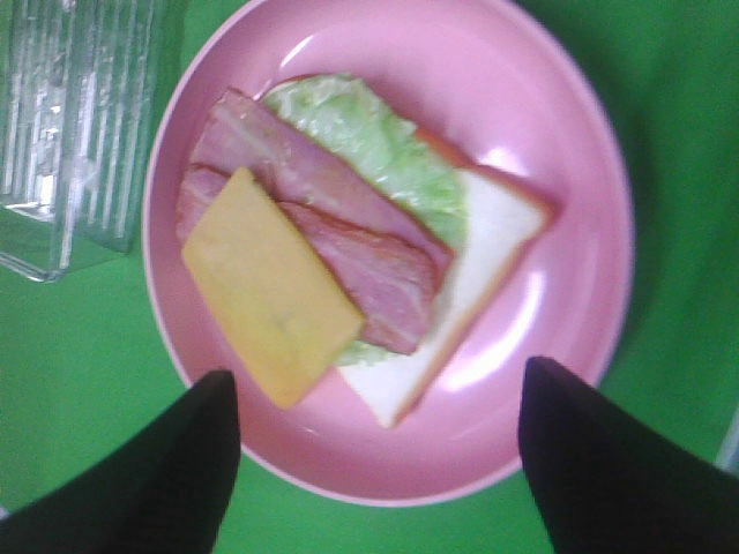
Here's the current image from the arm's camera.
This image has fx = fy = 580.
**Give the 3D distance separating pixel (348, 158) and pixel (569, 94).
Options: 20 millimeters | 40 millimeters | 165 millimeters | 81 millimeters**
81 millimeters

**So how far away from us is pixel (455, 28) in this picture?
Options: 437 millimeters | 217 millimeters**
217 millimeters

**Say the depth of pixel (569, 94).
Options: 189 millimeters | 369 millimeters**
189 millimeters

